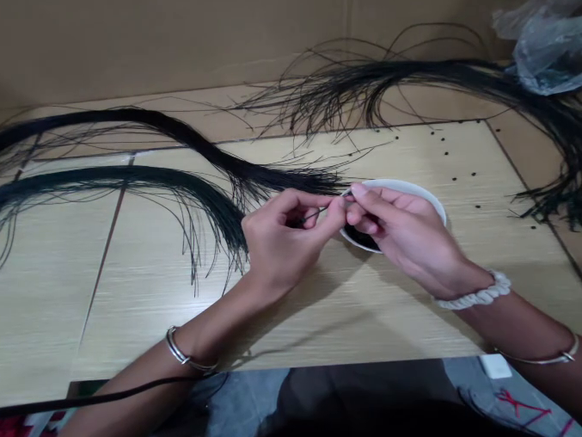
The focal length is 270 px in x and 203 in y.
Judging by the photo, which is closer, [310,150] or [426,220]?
[426,220]

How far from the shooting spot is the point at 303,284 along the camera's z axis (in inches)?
12.00

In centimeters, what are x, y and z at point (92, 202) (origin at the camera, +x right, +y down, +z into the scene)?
(-27.9, -3.1, 40.4)

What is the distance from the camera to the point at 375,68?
45.5 centimetres

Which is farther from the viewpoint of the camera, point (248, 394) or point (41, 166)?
point (248, 394)

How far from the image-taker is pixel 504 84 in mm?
411

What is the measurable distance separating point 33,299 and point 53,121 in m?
0.386

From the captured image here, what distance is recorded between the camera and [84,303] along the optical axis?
1.089 ft

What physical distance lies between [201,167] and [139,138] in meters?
0.139

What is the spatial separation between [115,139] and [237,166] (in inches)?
8.70

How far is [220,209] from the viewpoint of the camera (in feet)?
1.176

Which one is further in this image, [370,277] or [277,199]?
[370,277]

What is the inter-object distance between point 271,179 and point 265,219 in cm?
18.5

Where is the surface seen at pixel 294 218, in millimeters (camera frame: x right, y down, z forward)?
(4, 0, 241)

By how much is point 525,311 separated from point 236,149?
0.411m

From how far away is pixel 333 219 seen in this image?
0.215m

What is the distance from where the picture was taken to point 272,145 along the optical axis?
40.7 centimetres

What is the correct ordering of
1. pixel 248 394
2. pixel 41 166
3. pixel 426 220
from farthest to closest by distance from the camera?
pixel 248 394 > pixel 41 166 > pixel 426 220

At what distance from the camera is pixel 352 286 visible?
29.5cm

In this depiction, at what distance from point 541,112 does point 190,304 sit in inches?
23.45

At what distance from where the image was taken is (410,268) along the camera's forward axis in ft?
0.707

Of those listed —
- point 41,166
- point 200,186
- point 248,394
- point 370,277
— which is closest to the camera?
point 370,277

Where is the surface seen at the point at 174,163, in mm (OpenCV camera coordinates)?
(-172, -109, 416)
